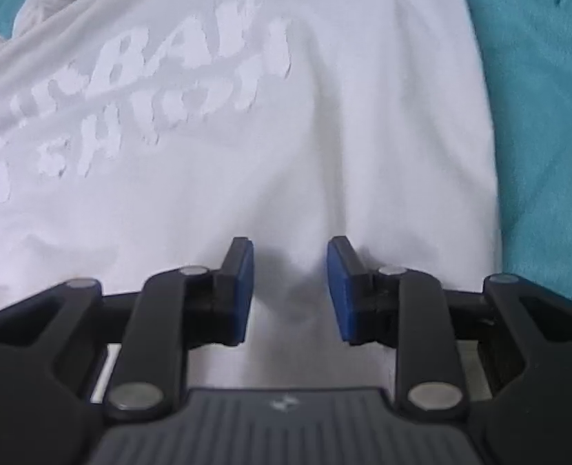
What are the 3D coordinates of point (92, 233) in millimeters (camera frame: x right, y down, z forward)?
(-95, 3, 243)

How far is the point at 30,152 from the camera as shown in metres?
0.302

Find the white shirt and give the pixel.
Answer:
[176, 114]

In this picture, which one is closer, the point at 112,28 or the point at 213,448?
the point at 213,448

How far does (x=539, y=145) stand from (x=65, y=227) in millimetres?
233

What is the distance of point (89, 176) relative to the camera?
266 millimetres

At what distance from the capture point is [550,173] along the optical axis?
186 mm

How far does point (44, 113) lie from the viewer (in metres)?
0.312

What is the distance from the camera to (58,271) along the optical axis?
0.238 meters

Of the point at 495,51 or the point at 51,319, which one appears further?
the point at 495,51

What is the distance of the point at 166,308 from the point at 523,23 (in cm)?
23.0

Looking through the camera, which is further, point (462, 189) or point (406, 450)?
point (462, 189)

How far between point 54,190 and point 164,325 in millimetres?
230

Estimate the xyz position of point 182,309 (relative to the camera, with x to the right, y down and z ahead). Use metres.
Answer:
(-0.018, 0.014, 0.086)

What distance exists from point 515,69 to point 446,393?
198 millimetres

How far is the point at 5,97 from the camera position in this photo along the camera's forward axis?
1.122ft

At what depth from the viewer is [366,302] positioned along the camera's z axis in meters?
0.097

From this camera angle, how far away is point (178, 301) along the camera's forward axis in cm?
8.7
